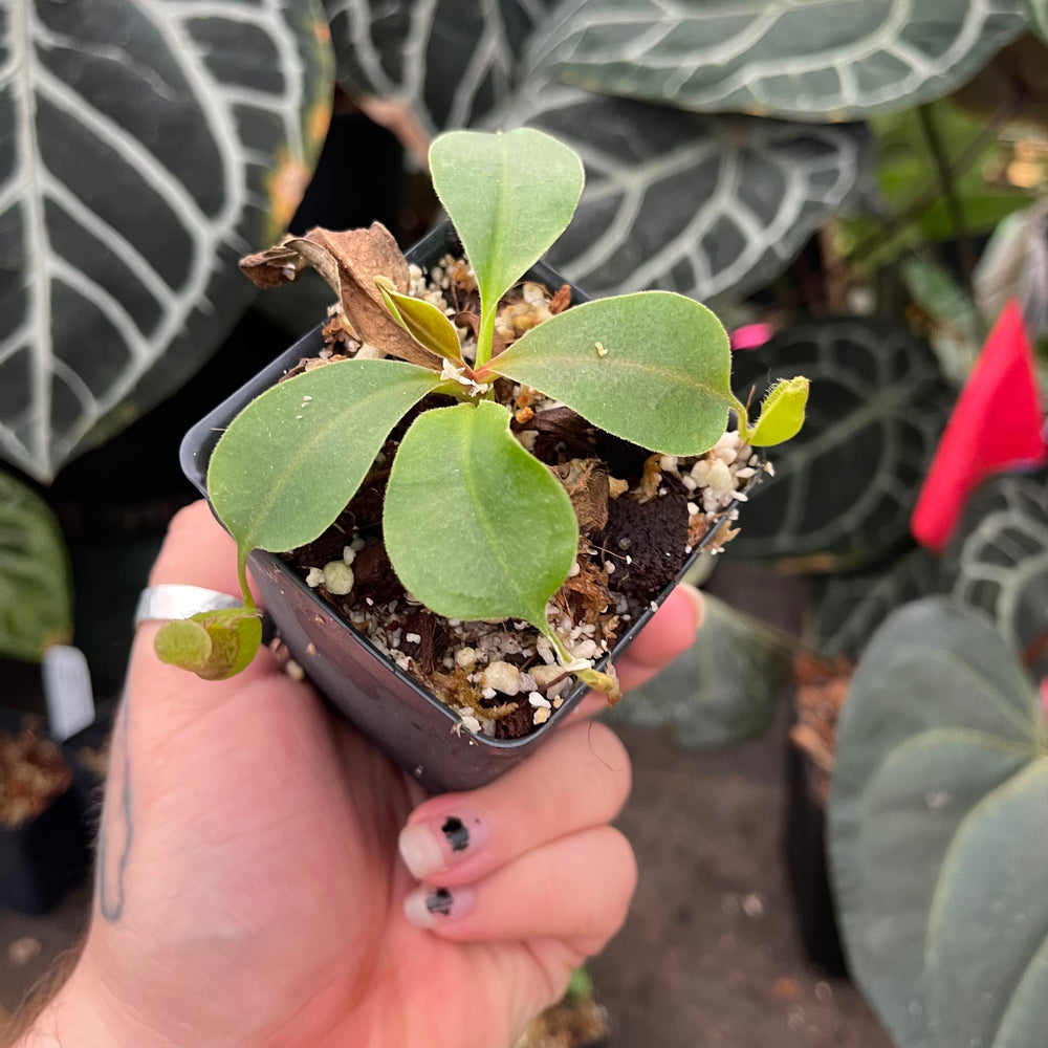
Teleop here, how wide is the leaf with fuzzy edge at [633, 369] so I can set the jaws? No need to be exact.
About 0.02 m

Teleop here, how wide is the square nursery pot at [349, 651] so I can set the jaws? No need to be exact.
About 0.08 m

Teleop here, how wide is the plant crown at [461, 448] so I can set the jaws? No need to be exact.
About 0.10 m

